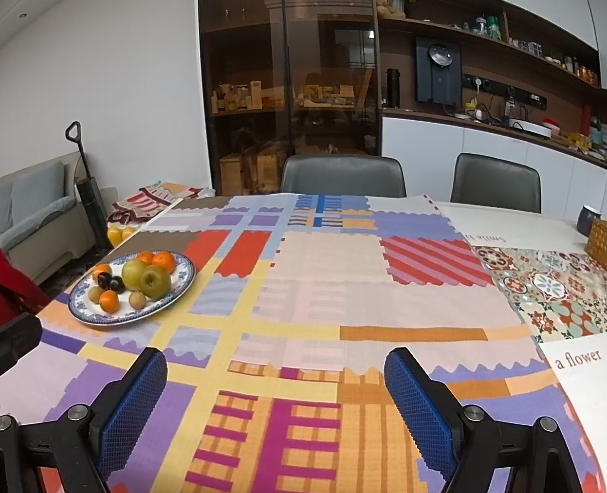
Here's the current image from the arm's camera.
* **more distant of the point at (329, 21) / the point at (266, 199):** point at (329, 21)
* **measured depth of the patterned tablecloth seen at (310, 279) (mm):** 452
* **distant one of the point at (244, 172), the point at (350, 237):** point at (244, 172)
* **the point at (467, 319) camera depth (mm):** 356
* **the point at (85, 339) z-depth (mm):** 312
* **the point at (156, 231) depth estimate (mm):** 636
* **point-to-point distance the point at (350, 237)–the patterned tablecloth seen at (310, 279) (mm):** 171
